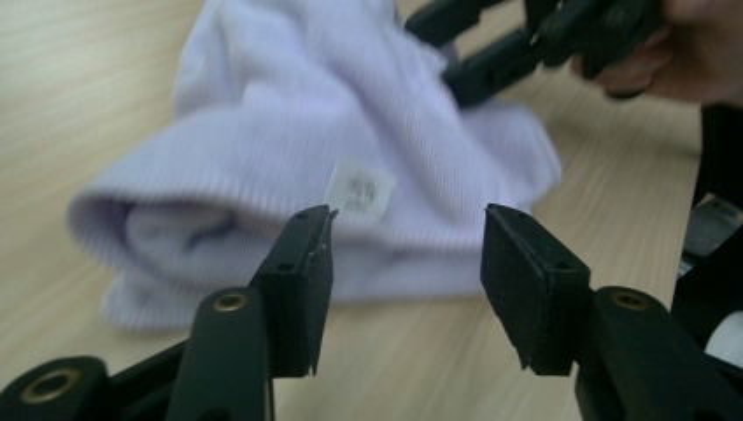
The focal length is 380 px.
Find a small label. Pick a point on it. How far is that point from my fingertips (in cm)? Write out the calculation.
Where the fingertips would meet: at (404, 236), depth ≈ 11.4 cm
Small label: at (360, 188), depth ≈ 15.4 cm
Ahead = object depth - fingertip depth = 15.4 - 11.4 = 4.0 cm
Right of the fingertips ≈ -1.4 cm
Down from the fingertips ≈ -1.6 cm
Total distance = √(ahead² + right² + down²) = √(4.0² + (-1.4)² + (-1.6)²) = 4.5 cm
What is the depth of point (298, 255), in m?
0.08
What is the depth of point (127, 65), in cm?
21.6
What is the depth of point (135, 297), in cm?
14.9
